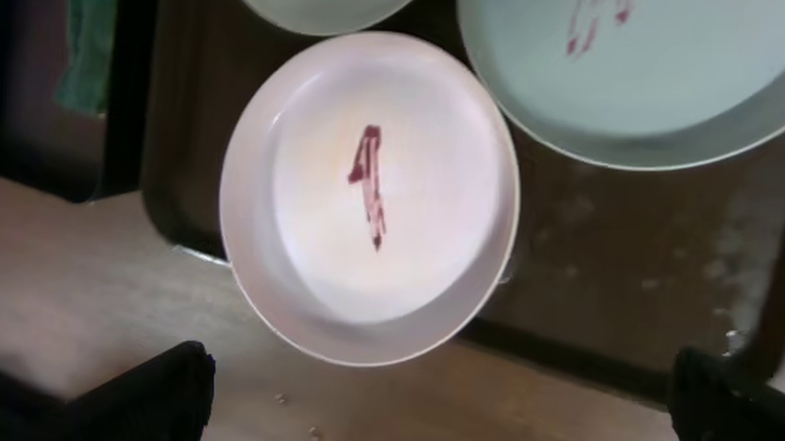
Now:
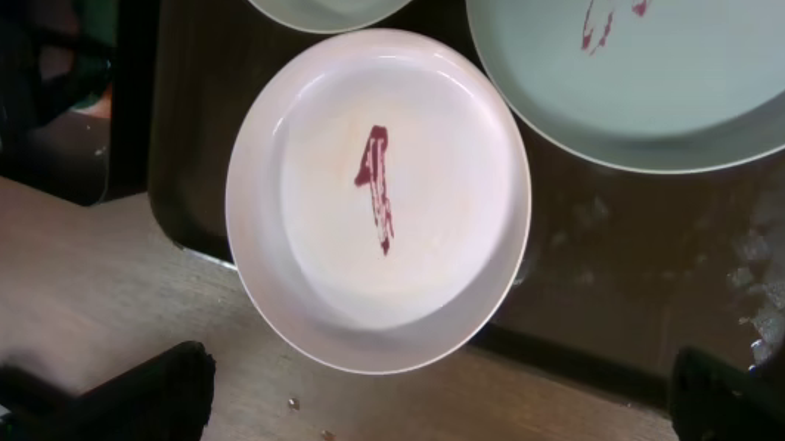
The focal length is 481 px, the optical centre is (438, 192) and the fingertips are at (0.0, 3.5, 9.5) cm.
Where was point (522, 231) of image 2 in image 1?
[510, 228]
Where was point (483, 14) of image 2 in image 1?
[474, 18]
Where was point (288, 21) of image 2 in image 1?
[285, 23]
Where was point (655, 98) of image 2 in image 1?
[637, 99]
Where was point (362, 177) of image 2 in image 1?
[355, 174]
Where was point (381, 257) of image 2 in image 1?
[373, 252]
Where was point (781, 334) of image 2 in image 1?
[754, 323]
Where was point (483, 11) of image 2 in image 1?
[474, 15]
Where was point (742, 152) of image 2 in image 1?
[717, 150]
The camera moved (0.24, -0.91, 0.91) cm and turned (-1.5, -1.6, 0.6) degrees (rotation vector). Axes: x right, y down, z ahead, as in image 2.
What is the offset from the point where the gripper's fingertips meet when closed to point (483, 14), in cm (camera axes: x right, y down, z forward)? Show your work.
In image 1: (474, 18)
Lens distortion: small
With the camera's turn undone = (474, 18) rotated by (1.5, 1.6, -0.6) degrees = (486, 3)
Shift in y = 3 - 14 = -11 px
Pixels from centre = 3 - 192 = -189 px
Depth = (focal length * move down - pixels from centre * move ahead) / shift = (481 * (-0.91) - (-189) * 0.91) / (-11) = (-437.71 - (-171.99)) / (-11) = -265.72 / (-11) = 24.2 cm
Right of the camera = (x - centre x) * depth / focal length = (483 - 438) * 24.2 / 481 = 2.3 cm
Down from the camera = (y - centre y) * depth / focal length = (14 - 192) * 24.2 / 481 = -9.0 cm
Offset = (right, down, depth) - fingertips = (2.3, -9.0, 24.2) - (0.0, 3.5, 9.5) = (2.3, -12.5, 14.7) cm
Is that point where the fingertips would close? no
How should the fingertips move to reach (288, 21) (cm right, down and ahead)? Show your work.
In image 1: (285, 23)
Lens distortion: small
With the camera's turn undone = (285, 23) rotated by (1.5, 1.6, -0.6) degrees = (296, 12)
Shift in y = 12 - 21 = -9 px, too small to triangulate
Depth by eye ~ 28.3 cm
Right of the camera ~ -8.9 cm
Down from the camera ~ -10.2 cm
Offset = (right, down, depth) - fingertips = (-8.9, -10.2, 28.3) - (0.0, 3.5, 9.5) = (-8.9, -13.7, 18.8) cm
Is that point where the fingertips would close? no
